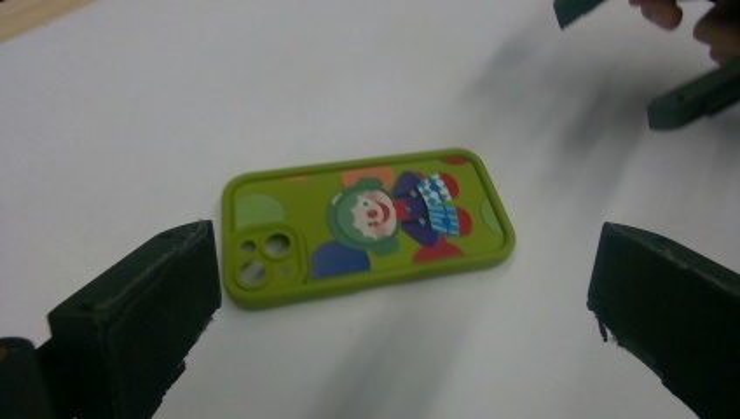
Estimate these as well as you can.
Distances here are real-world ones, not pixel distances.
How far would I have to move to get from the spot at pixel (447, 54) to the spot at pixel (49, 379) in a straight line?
approximately 11.9 in

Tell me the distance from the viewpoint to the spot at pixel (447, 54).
approximately 11.7 in

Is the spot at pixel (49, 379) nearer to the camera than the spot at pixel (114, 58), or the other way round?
the spot at pixel (49, 379)

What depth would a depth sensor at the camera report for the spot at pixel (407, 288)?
approximately 7.6 in

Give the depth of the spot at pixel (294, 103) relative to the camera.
approximately 10.2 in

